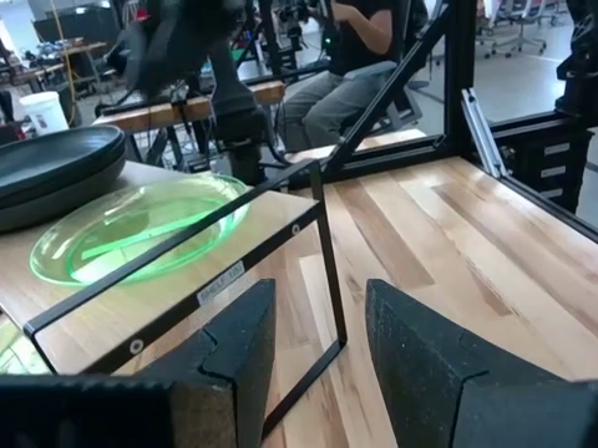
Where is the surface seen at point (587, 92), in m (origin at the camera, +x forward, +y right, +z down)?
(0.699, 0.495, -0.226)

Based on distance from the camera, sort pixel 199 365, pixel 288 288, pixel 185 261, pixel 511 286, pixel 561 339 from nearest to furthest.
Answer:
pixel 199 365, pixel 185 261, pixel 561 339, pixel 511 286, pixel 288 288

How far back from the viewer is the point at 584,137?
0.718 metres

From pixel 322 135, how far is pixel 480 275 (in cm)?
158.0

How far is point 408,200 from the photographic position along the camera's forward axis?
597mm

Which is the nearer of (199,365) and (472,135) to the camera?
(199,365)

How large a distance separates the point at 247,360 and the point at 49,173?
12.91 inches

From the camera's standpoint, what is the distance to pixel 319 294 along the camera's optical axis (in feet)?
1.456

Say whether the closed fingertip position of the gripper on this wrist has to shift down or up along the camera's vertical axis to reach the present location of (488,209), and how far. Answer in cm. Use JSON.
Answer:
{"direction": "up", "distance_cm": 3.9}

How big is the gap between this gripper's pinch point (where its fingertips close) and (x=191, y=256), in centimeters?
17.7

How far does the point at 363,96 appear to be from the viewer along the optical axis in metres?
1.873

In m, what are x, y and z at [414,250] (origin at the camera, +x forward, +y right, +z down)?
(0.485, 0.137, 0.032)

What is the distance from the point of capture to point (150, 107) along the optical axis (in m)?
1.606

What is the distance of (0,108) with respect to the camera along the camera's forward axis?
4.442m

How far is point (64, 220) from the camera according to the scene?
1.072ft

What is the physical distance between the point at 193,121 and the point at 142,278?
148.0 cm

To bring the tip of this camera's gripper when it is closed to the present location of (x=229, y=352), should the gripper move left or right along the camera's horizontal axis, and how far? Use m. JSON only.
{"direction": "left", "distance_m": 0.019}

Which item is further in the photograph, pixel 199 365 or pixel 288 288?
pixel 288 288

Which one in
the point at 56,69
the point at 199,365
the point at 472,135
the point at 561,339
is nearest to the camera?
the point at 199,365

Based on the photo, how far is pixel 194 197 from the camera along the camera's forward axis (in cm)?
34.1

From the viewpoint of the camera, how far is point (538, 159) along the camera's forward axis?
0.722 meters

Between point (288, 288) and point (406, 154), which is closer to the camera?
point (288, 288)

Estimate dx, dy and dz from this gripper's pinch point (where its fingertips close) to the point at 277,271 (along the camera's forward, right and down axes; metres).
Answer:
(0.384, -0.034, 0.039)

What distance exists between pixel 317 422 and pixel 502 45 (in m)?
5.721

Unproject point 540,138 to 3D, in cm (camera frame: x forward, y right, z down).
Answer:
(71.0, 42.0, -14.9)

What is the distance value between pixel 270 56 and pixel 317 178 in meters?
1.703
